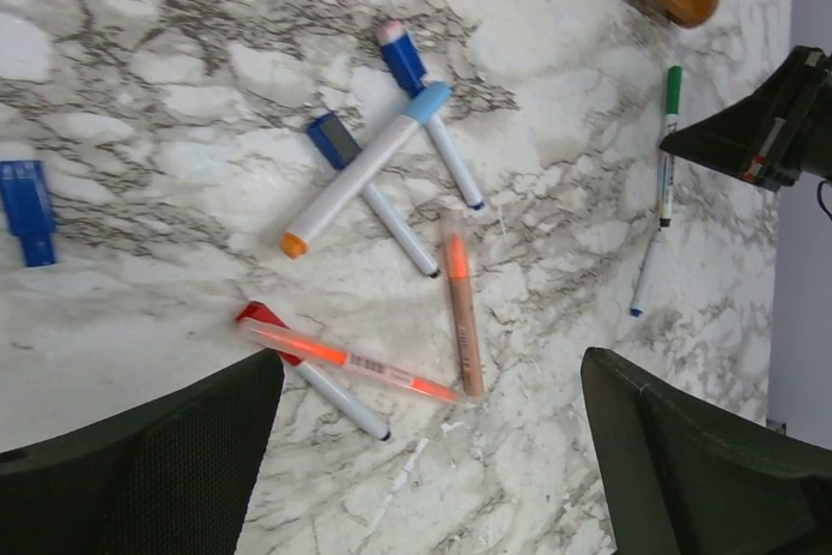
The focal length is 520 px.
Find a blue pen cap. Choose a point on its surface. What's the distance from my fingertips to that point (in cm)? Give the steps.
Where the fingertips would meet: pixel (430, 359), depth ≈ 14.9 cm
Blue pen cap: pixel (19, 179), depth ≈ 16.5 cm
Forward = object depth - fingertip depth = 16.5 - 14.9 = 1.6 cm
Right of the fingertips ≈ -13.3 cm
Down from the fingertips ≈ -5.5 cm
Straight-line distance = √(forward² + right² + down²) = √(1.6² + (-13.3)² + (-5.5)²) = 14.5 cm
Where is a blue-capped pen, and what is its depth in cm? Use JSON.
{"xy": [400, 53], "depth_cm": 25.9}
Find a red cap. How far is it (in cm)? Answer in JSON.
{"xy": [255, 311], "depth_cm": 22.0}
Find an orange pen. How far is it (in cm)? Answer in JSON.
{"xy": [273, 336], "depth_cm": 21.6}
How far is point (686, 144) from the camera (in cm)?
44.5
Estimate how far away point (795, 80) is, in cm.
37.6
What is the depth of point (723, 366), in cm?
62.1
